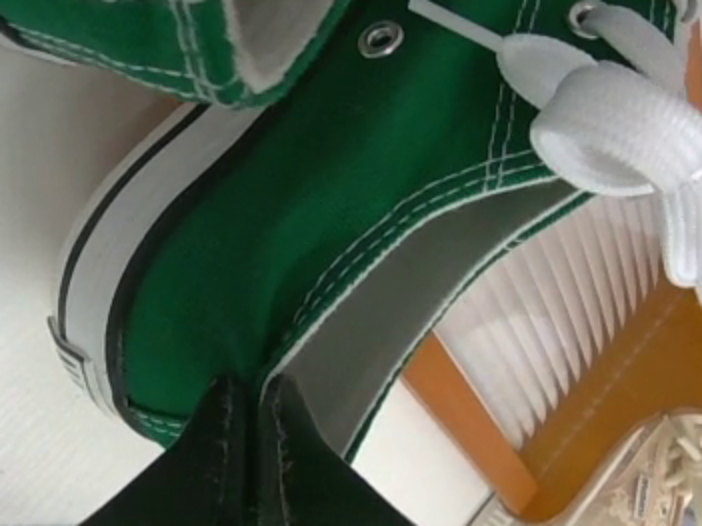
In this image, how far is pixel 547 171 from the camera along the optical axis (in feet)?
0.482

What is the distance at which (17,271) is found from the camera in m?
0.187

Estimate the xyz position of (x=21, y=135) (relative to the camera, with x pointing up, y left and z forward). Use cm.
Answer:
(3.0, 7.6, 17.4)

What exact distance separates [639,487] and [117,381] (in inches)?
15.46

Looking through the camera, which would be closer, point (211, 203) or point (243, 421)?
point (243, 421)

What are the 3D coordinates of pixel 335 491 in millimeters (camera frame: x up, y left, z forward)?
(-26, 2, 88)

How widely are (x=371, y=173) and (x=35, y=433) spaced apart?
0.428 ft

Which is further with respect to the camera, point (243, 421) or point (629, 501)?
point (629, 501)

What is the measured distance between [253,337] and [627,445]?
378mm

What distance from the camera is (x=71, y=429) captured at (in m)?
0.221

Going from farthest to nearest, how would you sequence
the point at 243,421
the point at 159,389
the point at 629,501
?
the point at 629,501
the point at 159,389
the point at 243,421

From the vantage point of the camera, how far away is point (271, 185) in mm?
148

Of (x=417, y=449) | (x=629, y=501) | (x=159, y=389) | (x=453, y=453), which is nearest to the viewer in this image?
(x=159, y=389)

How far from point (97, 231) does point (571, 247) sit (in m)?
0.287

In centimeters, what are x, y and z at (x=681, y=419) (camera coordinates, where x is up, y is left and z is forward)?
(-8.9, -18.6, 46.6)

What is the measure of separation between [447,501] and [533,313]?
0.384ft

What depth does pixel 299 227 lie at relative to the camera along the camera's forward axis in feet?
0.474

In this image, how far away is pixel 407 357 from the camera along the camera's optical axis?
15.9cm

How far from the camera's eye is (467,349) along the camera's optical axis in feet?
1.187

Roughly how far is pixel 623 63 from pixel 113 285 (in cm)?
10.3

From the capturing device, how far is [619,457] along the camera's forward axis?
1.513ft

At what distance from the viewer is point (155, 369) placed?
14.6cm

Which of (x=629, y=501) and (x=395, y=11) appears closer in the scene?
(x=395, y=11)
